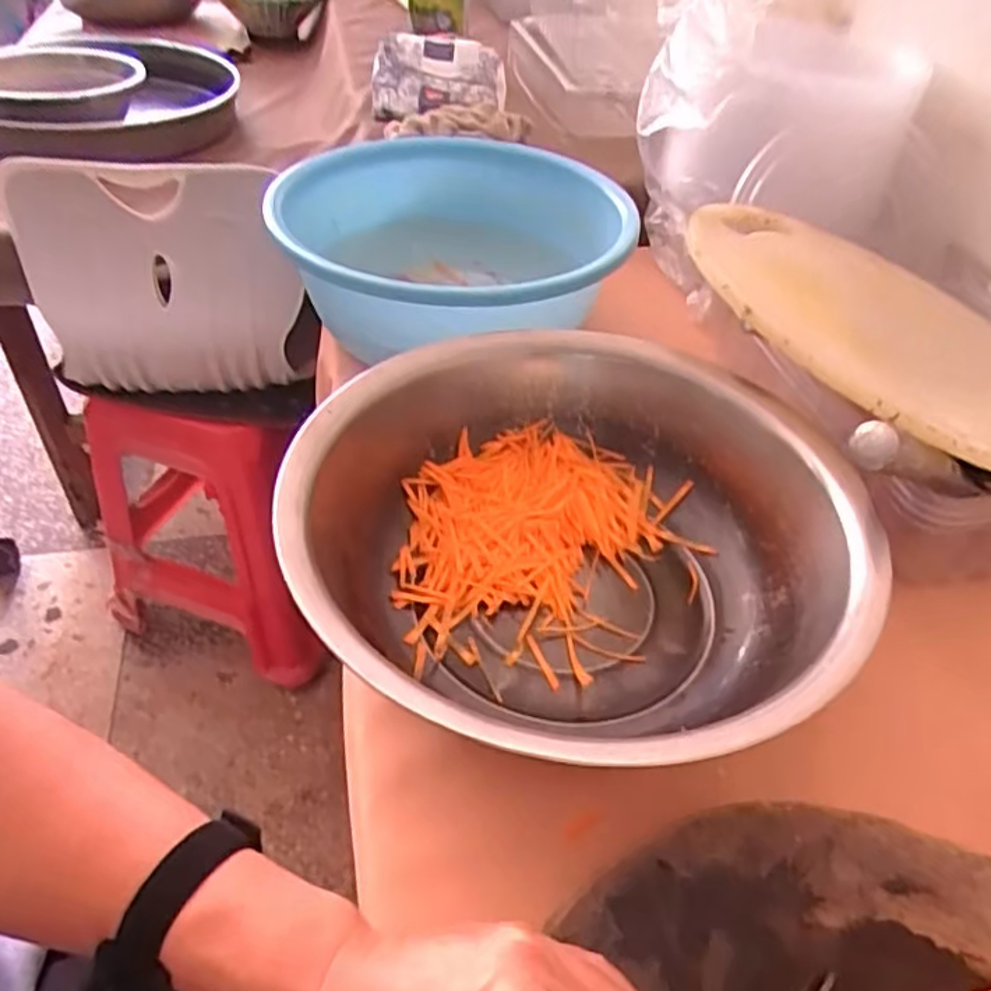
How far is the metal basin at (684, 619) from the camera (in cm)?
53.6
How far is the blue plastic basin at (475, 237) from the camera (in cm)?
78.6
